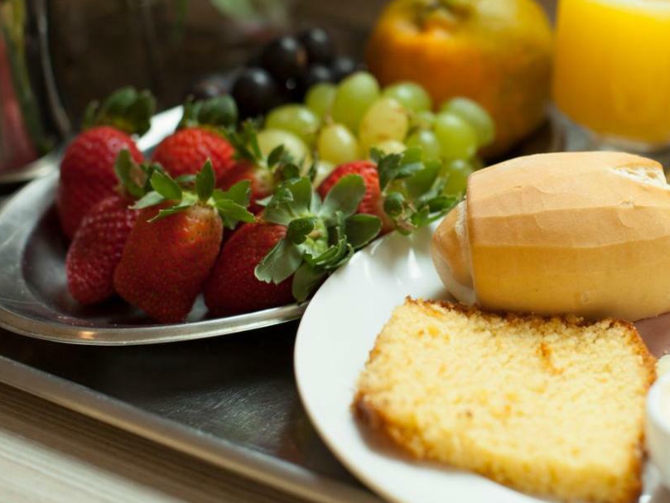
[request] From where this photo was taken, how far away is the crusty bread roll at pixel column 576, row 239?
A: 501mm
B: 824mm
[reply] A
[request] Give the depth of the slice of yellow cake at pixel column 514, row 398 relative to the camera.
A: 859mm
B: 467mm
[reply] B
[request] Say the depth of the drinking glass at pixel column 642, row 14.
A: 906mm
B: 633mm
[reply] B
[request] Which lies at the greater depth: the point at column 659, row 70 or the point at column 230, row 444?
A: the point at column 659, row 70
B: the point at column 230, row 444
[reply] A
